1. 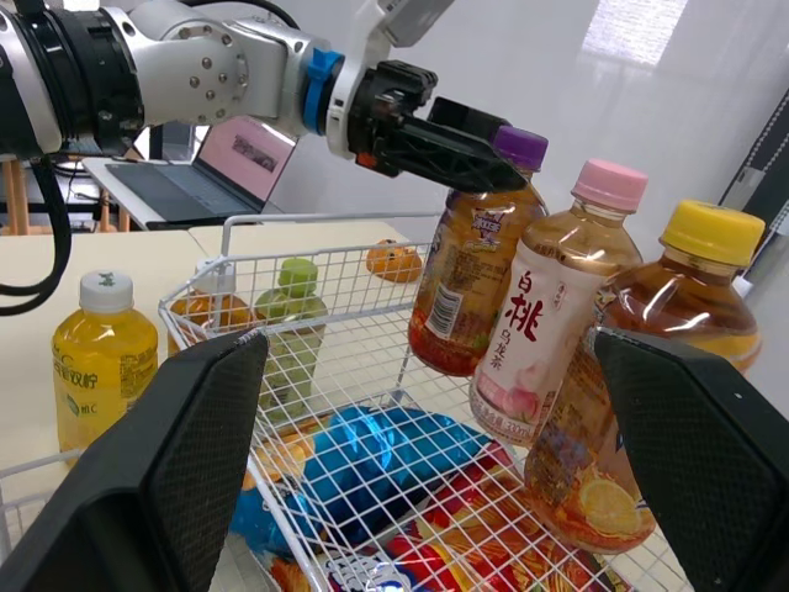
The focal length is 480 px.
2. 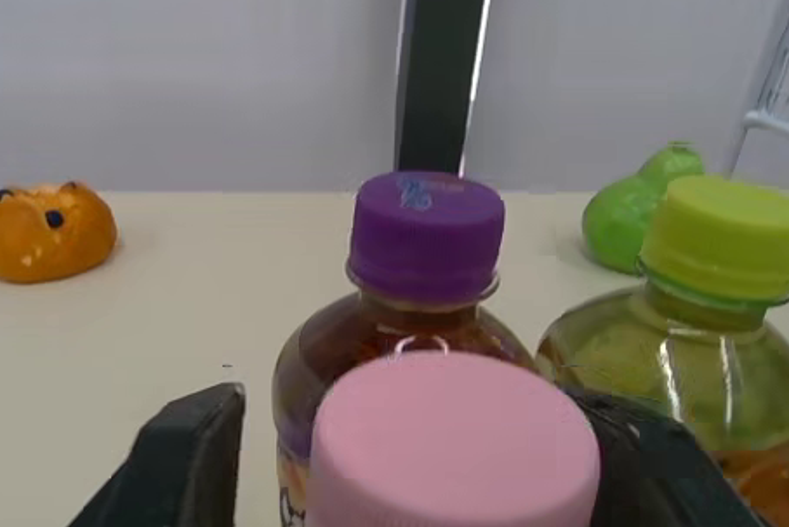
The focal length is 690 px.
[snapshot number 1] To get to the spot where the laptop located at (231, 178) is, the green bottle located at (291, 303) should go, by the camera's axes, 318 millimetres to the left, 296 millimetres up and 778 millimetres forward.
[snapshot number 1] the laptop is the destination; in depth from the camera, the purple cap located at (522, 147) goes farther
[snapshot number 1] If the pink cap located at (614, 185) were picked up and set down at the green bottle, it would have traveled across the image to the left.
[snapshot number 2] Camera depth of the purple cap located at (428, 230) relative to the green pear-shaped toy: closer.
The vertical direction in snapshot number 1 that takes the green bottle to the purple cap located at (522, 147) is up.
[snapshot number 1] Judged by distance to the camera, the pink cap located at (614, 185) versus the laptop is closer.
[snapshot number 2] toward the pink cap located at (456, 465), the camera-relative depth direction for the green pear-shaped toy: closer
